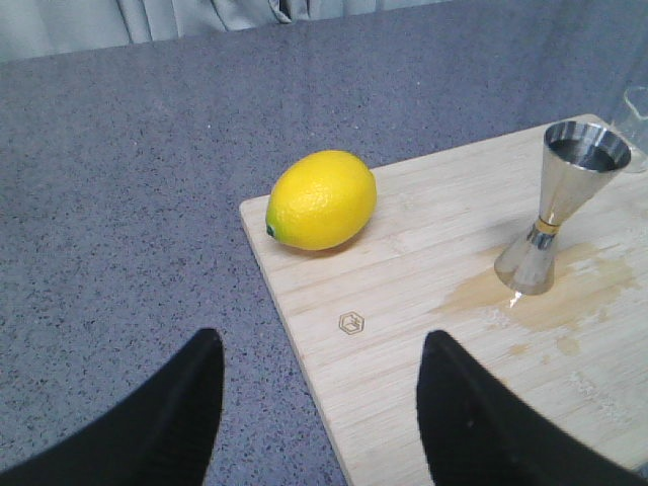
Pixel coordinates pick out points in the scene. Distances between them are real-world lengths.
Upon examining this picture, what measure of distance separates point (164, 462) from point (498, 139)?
0.46 meters

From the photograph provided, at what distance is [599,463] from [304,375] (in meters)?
0.26

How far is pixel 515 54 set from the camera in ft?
2.08

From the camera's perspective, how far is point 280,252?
0.37m

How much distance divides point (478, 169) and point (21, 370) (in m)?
0.38

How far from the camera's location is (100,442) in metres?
0.07

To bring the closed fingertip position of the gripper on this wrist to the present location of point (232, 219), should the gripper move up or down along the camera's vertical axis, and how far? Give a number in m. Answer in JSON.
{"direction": "up", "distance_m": 0.036}

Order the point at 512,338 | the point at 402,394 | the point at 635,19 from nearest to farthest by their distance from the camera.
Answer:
the point at 402,394
the point at 512,338
the point at 635,19

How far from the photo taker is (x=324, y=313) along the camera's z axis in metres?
0.33

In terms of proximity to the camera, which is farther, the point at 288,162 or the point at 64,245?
the point at 288,162

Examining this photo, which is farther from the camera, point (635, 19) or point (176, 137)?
point (635, 19)

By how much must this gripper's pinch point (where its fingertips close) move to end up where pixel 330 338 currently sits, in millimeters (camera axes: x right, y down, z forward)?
(4, 42, 205)

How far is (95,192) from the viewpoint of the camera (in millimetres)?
434

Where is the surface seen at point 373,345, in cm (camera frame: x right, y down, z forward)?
(3.1, 7.9, 31.9)

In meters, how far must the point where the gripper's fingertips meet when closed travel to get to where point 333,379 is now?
0.20

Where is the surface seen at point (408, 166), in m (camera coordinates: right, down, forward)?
(0.075, -0.050, 0.446)

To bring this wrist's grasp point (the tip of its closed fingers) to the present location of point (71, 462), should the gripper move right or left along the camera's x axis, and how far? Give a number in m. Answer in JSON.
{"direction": "left", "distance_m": 0.032}

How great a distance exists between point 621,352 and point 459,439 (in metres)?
0.29

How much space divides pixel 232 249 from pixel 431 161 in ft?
0.64

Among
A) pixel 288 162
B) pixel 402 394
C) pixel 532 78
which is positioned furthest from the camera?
pixel 532 78

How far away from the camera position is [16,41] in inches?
22.59

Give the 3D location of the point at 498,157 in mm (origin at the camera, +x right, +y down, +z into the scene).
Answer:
(160, -60, 460)

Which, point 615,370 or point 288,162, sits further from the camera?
point 288,162

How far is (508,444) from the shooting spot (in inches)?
2.80

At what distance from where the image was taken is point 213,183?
44.8 cm

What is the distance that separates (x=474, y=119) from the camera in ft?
1.75

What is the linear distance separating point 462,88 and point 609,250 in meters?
0.27
